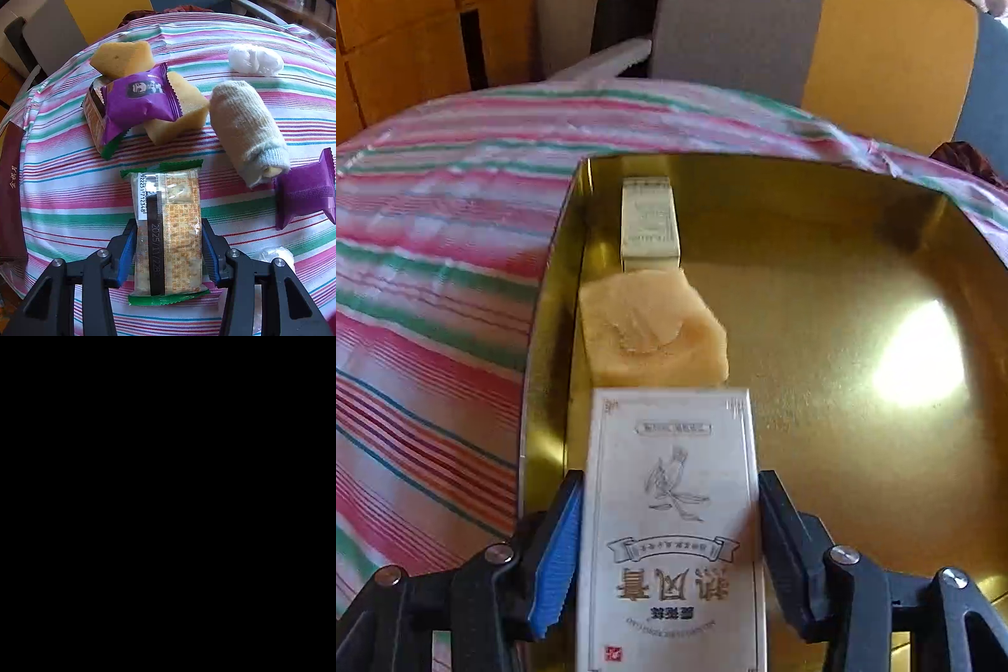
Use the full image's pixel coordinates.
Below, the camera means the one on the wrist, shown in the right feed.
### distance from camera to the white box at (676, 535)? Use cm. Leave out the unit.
9.1

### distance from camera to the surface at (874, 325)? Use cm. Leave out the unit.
21.7

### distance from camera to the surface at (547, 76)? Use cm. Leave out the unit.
111.5

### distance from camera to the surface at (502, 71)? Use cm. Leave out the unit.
89.3

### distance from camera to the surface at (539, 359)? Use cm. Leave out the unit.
13.6

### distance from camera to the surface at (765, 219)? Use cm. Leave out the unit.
26.5

